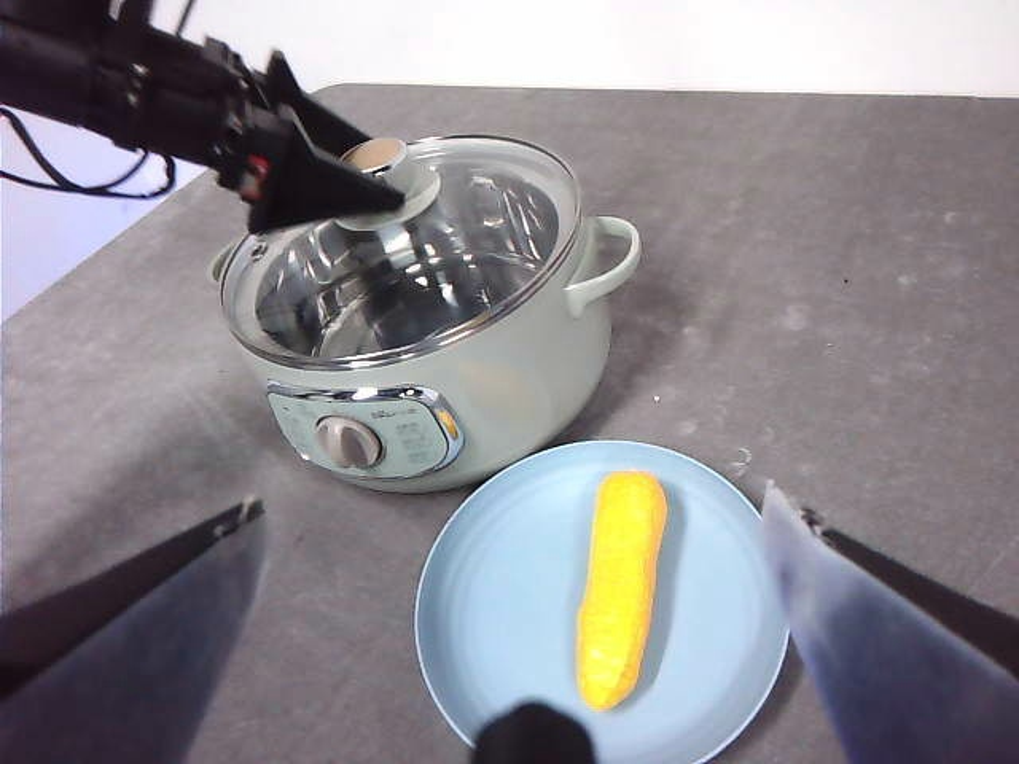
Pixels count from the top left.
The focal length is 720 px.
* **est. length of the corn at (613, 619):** 0.130 m
